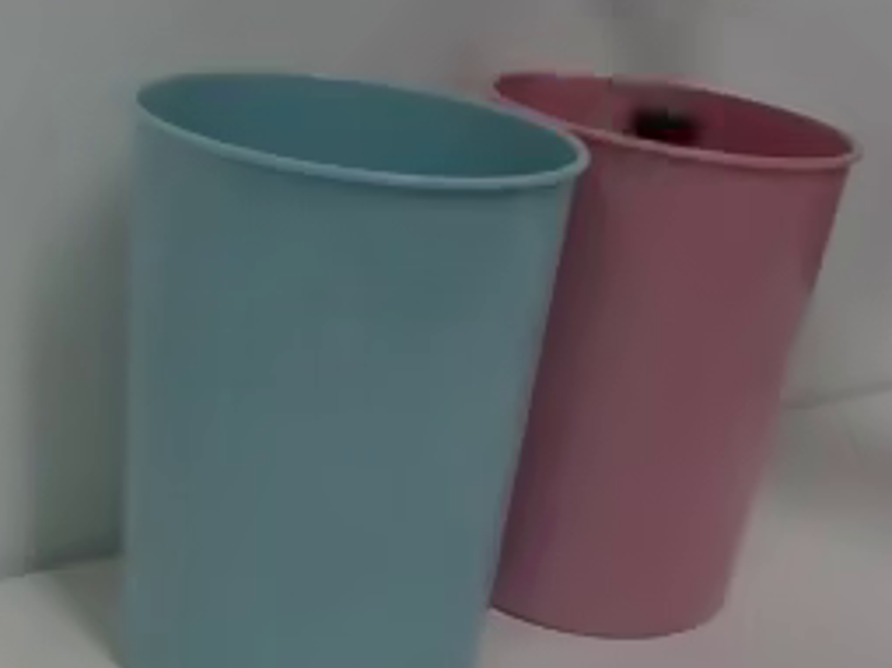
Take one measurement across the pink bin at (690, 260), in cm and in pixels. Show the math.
Actual size ≈ 24.6 cm
Edge pixels: (673, 631), (677, 86)
Apparent size = sqrt((677 - 673)^2 + (631 - 86)^2) = 545 px
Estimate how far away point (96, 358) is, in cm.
57.6
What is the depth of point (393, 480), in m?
0.455
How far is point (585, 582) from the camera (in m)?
0.580
